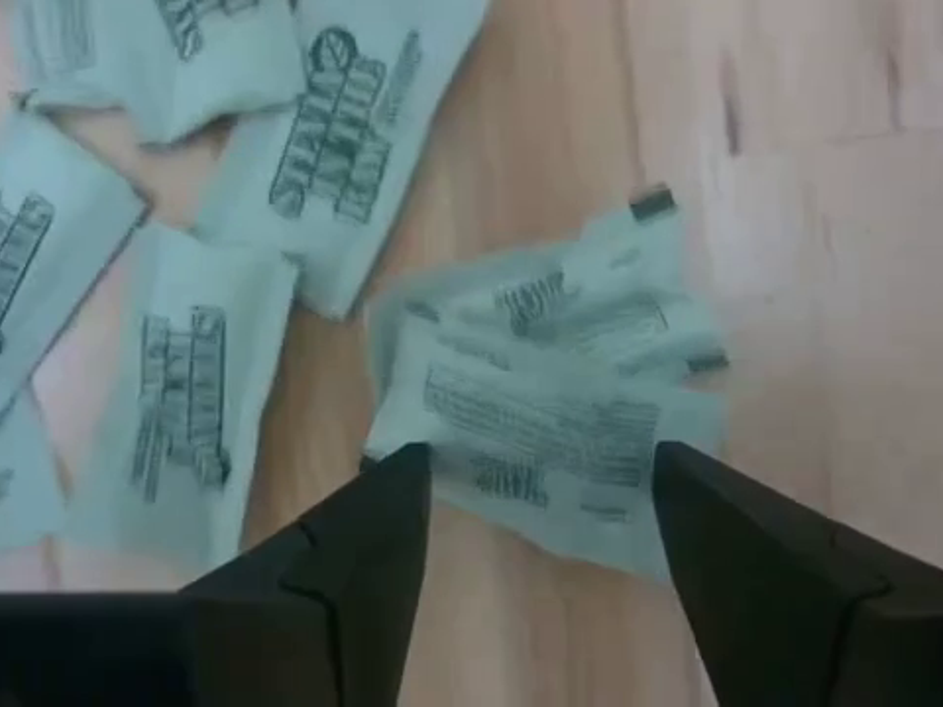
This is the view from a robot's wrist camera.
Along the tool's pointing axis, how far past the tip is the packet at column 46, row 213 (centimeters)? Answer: 2.7cm
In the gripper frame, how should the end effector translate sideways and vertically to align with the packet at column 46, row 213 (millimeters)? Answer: left: 94mm, up: 39mm
